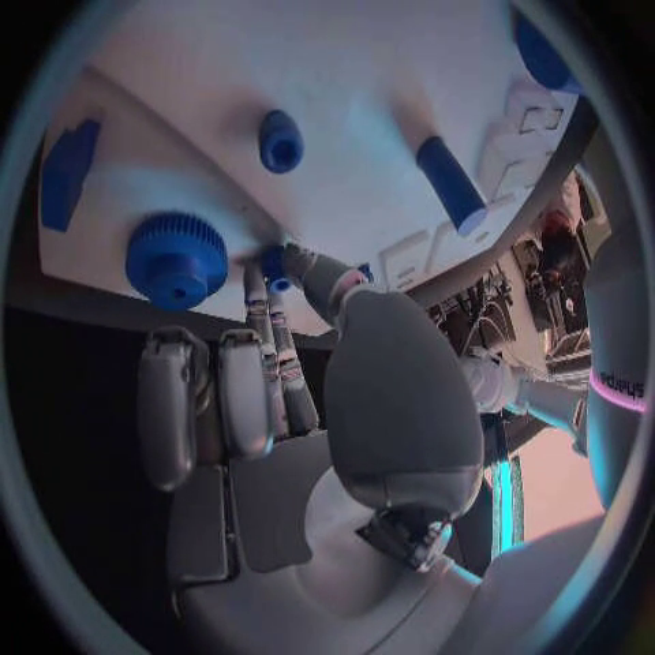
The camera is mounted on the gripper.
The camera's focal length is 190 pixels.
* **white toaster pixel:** No white toaster in this image
* **depth to the spot at pixel (x=362, y=225):** 12.1 centimetres
* **small blue knob in view:** Yes
* **pixel of the blue toothed gear:** (x=175, y=259)
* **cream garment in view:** No
* **the spot at pixel (x=236, y=251) distance from the spot at pixel (x=325, y=243):** 6.2 centimetres
* **blue rod (x, y):** (x=450, y=182)
